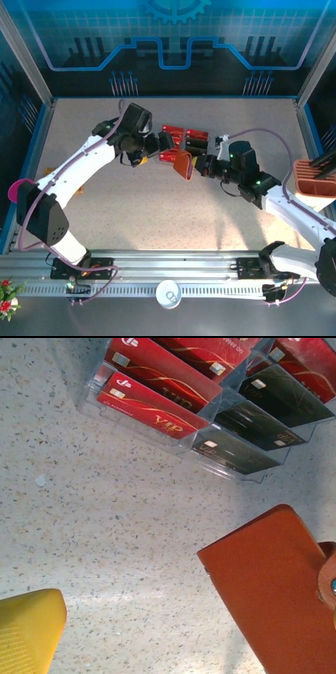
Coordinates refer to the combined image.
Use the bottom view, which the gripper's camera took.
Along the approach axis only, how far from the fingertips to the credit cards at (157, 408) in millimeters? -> 170
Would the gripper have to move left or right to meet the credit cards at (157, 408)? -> left
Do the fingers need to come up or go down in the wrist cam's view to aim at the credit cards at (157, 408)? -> up
